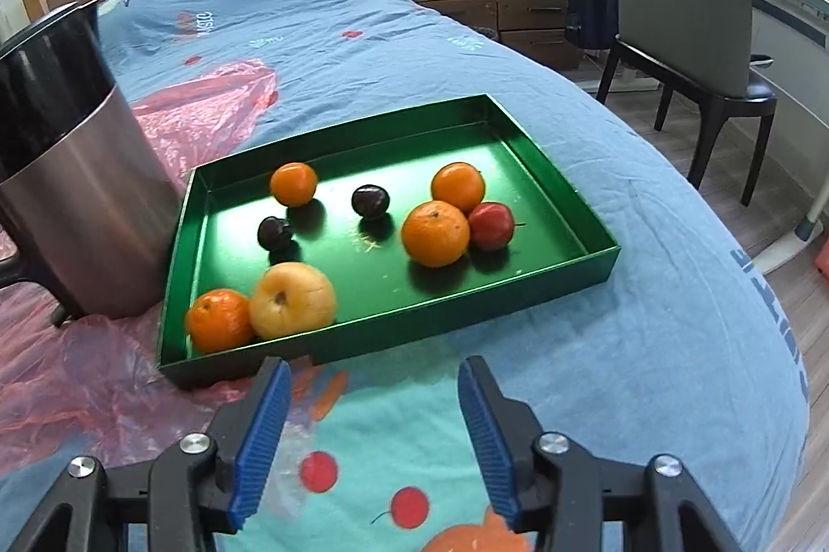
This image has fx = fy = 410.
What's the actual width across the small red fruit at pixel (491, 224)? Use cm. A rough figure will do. 3 centimetres
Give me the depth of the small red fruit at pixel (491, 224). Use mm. 256 millimetres
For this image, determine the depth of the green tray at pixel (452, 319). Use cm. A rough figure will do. 23 centimetres
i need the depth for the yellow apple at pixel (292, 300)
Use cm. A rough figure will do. 22 centimetres
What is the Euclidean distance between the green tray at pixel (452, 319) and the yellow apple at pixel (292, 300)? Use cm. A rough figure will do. 9 centimetres
